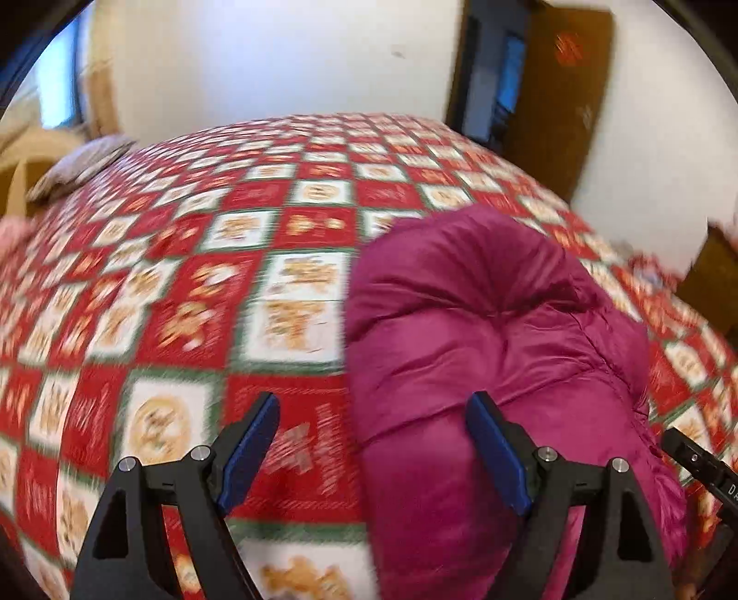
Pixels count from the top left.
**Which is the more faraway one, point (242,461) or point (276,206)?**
Point (276,206).

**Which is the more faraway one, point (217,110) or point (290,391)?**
Point (217,110).

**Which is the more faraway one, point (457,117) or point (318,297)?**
Point (457,117).

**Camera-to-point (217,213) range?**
Roughly 33.1 centimeters.

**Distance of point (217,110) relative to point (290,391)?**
Roughly 224.9 centimeters.

